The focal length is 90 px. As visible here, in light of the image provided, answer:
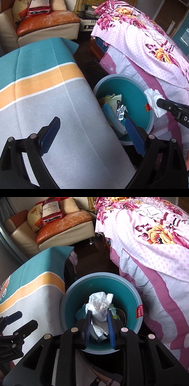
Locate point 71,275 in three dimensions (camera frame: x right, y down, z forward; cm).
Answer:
(-13.8, -9.4, 51.4)

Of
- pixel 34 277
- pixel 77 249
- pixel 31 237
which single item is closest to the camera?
pixel 34 277

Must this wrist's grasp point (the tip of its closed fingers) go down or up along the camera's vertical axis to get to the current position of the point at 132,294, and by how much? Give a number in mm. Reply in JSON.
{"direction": "up", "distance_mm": 28}

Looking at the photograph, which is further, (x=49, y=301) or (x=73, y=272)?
(x=73, y=272)

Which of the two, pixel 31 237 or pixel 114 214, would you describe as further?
pixel 31 237

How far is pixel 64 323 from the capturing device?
0.23 meters

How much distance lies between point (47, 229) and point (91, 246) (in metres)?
0.60

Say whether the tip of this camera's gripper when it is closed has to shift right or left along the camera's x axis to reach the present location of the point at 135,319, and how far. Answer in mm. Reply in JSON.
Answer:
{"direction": "right", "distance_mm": 104}

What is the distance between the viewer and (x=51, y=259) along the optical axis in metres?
0.29

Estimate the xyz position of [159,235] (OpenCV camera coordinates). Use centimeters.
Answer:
(16.1, -14.3, 14.8)

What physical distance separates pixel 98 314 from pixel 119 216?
1.186ft

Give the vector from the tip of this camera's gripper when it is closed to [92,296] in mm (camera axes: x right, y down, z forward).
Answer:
(-11, -28, 18)

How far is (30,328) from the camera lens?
0.11 metres

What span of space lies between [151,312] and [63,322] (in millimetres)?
323

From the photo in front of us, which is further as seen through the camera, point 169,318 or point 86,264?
point 86,264

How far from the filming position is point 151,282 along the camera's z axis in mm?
254

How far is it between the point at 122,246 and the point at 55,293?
0.30m

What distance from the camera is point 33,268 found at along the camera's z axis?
0.29 meters

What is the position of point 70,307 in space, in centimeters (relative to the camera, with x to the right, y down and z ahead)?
(-7.9, 5.3, 28.6)

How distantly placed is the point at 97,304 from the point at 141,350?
8.9cm

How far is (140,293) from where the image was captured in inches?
14.77

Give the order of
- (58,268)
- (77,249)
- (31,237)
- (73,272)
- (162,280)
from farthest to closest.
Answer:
(77,249)
(31,237)
(73,272)
(58,268)
(162,280)

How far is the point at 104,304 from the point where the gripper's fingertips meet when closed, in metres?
0.02

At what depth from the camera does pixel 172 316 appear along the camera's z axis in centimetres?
18.8

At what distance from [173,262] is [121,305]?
0.26m

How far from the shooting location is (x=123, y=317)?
36.0 centimetres

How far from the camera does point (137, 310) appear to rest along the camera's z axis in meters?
0.22
